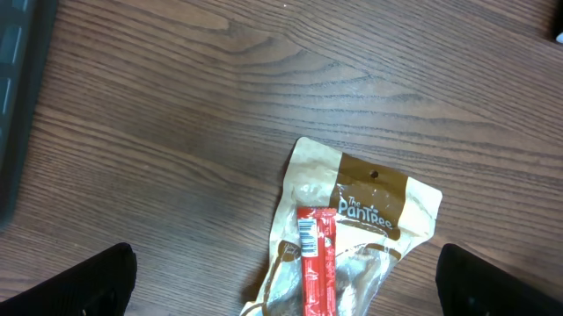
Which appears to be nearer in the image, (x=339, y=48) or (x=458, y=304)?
(x=458, y=304)

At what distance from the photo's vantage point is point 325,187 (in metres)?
0.25

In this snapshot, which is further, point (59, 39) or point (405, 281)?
point (405, 281)

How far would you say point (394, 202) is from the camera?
10.24 inches

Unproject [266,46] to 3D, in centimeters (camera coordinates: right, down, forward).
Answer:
(-1.4, -9.9, 24.9)

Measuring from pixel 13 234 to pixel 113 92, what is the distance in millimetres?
166

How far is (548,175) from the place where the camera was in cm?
28.5

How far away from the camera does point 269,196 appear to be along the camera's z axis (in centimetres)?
27.1

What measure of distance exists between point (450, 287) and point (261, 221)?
207 mm

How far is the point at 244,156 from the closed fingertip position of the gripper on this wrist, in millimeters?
176

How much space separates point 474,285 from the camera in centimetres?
7.2

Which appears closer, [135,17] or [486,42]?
[135,17]

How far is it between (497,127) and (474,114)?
0.03 metres

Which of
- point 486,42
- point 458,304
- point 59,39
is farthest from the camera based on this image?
point 486,42

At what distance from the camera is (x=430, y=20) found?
254mm

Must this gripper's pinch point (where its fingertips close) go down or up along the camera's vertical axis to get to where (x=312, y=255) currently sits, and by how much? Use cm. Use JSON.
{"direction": "down", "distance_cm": 5.0}

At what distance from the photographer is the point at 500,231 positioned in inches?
11.49

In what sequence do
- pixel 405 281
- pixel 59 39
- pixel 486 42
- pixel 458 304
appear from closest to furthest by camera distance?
1. pixel 458 304
2. pixel 59 39
3. pixel 486 42
4. pixel 405 281

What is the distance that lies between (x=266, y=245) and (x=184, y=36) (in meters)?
0.20

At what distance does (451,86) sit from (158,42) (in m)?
0.27

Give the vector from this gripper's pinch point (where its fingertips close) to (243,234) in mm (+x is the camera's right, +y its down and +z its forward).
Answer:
(-37, 40, 181)

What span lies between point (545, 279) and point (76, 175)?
486 mm

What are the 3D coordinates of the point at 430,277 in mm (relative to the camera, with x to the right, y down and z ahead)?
(48, 38, 91)

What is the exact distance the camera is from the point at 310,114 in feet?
0.86

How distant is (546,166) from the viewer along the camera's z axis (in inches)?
11.15

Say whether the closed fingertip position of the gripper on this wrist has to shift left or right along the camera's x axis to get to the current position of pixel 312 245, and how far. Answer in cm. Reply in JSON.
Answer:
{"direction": "right", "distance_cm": 2.7}

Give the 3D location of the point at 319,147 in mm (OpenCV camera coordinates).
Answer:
(34, -10, 263)
